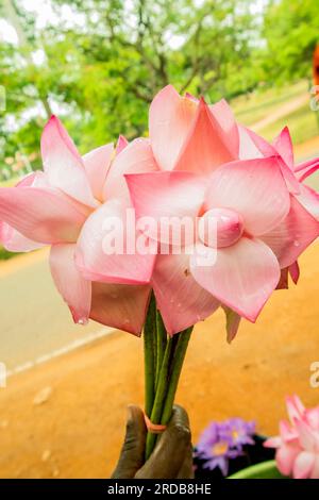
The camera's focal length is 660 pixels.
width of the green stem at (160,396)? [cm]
1.0 cm
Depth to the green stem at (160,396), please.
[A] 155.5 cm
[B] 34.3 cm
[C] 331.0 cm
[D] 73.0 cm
D
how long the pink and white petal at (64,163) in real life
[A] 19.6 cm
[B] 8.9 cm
B
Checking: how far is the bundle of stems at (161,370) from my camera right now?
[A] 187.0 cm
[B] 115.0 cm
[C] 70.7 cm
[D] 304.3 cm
C
